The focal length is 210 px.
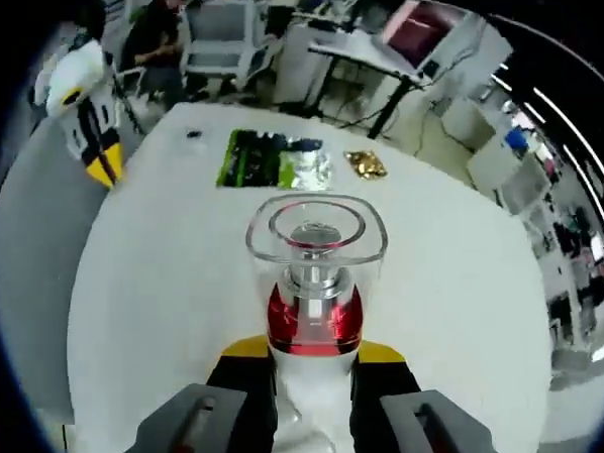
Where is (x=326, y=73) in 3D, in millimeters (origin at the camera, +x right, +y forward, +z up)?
(143, 1143, 1023)

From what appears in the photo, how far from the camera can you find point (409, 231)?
0.283 metres

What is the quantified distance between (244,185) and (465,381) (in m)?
0.414

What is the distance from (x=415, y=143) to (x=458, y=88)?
2.325 metres

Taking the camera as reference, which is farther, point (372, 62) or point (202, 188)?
point (372, 62)

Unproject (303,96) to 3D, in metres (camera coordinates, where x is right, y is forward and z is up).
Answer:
(-0.004, 1.480, 1.043)

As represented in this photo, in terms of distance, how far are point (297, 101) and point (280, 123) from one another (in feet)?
4.822

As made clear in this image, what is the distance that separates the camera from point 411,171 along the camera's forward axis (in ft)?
1.191

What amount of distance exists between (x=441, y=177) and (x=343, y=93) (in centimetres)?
203.2

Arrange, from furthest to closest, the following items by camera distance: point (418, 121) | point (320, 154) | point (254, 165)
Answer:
point (418, 121), point (320, 154), point (254, 165)

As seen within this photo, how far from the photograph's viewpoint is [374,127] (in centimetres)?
66.2

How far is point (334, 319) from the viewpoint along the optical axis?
75mm

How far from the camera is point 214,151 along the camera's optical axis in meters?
0.268

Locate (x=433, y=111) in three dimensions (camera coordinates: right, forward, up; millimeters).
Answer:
(2318, 2917, 2150)

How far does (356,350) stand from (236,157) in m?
0.263

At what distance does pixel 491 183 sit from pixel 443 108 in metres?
1.918

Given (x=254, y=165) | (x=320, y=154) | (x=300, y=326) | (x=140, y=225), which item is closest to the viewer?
(x=300, y=326)

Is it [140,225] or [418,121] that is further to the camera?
[418,121]

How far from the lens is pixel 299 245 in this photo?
0.074 meters

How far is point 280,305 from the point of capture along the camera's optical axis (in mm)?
80

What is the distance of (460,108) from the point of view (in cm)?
215.9

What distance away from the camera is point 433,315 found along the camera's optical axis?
22.4 cm

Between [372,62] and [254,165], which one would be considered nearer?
[254,165]
